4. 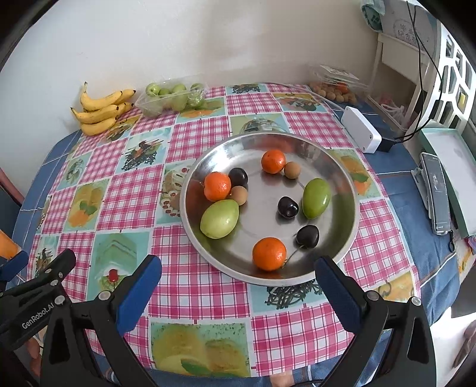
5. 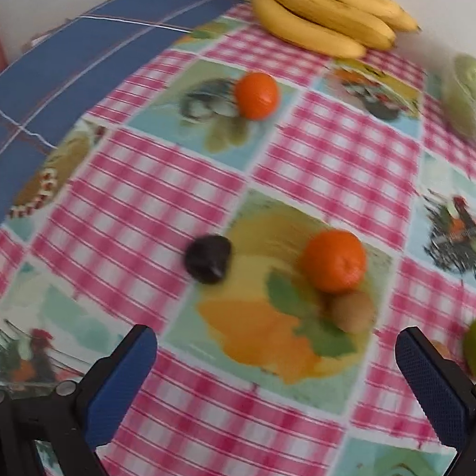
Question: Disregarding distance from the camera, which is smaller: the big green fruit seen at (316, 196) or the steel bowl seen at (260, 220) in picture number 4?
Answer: The big green fruit.

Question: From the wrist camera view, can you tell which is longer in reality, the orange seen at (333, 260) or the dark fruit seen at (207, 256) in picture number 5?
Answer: The orange.

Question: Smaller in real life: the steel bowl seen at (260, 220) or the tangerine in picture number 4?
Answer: The tangerine.

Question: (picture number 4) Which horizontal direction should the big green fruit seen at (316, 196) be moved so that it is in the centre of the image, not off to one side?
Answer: Left.

